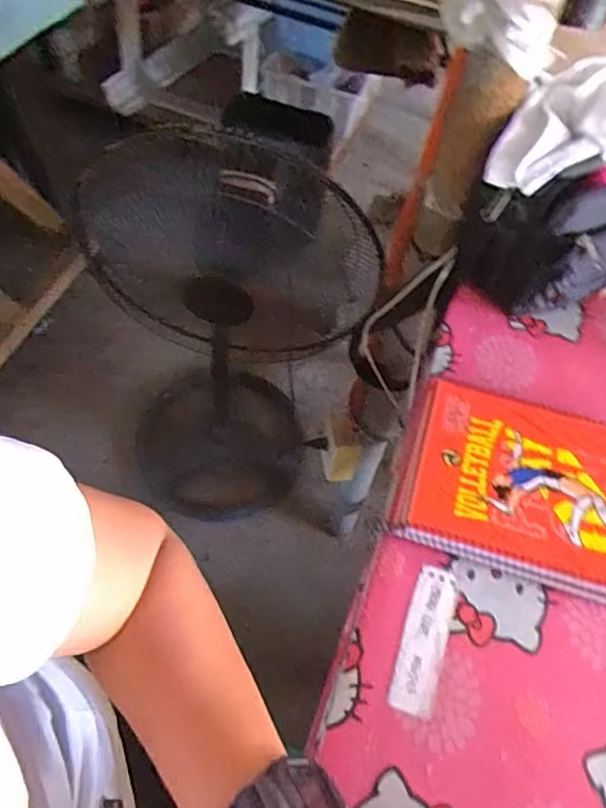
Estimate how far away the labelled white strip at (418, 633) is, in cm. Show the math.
Opposite edges: (439, 567), (405, 714)
Real size ≈ 11.2 cm
Size in the image = √((439 − 405)² + (714 − 567)²) = 151 px
Focal length ≈ 600 px
Depth = focal length × real size / size in the image = 600 × 11.2 / 151 = 44.5 cm
